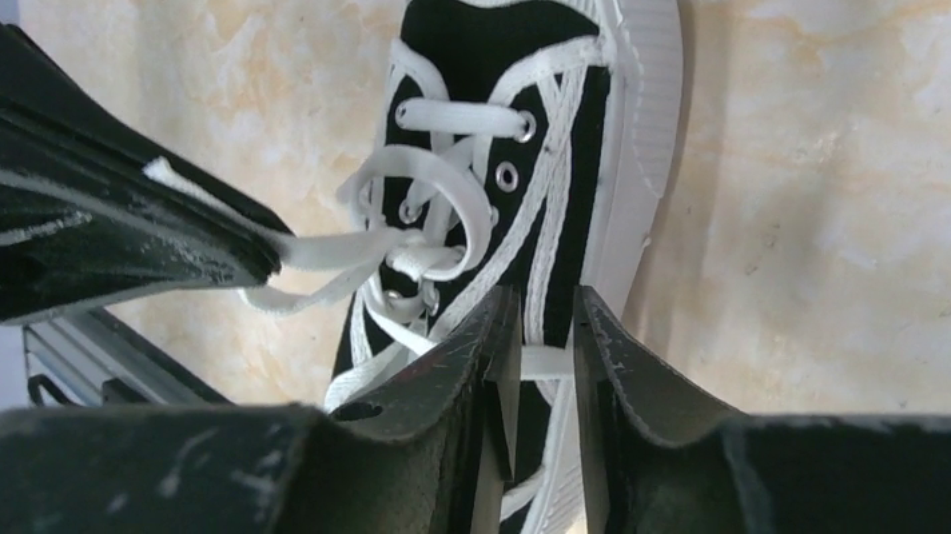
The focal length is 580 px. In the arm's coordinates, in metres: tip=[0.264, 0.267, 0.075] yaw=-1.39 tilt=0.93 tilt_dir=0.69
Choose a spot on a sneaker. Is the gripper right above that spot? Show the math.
Sneaker: pixel (509, 180)
Where the gripper would land: (617, 272)
Error right in the image: about -0.022 m
Error up in the image: about 0.029 m
Image right, in the arm's axes = (cos(yaw), sin(yaw)) = (cos(-1.39), sin(-1.39)) = (0.180, -0.984)
Image up, in the arm's axes = (-sin(yaw), cos(yaw)) = (0.984, 0.180)
Move = error right * image right + error up * image up = -0.022 * (0.180, -0.984) + 0.029 * (0.984, 0.180) = (0.025, 0.027) m
Target = tip + move = (0.264, 0.267) + (0.025, 0.027) = (0.289, 0.294) m
Length of the move = sqrt(0.025^2 + 0.027^2) = 0.037 m
Lined up (within 0.02 m)? 0.037 >= 0.02, so no
